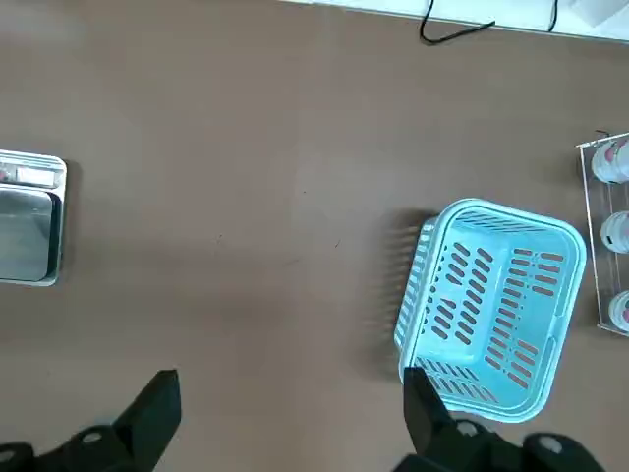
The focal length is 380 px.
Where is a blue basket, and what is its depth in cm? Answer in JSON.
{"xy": [496, 270], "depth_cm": 63.7}
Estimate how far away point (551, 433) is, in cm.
66.1
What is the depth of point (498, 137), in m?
0.634
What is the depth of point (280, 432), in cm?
64.4
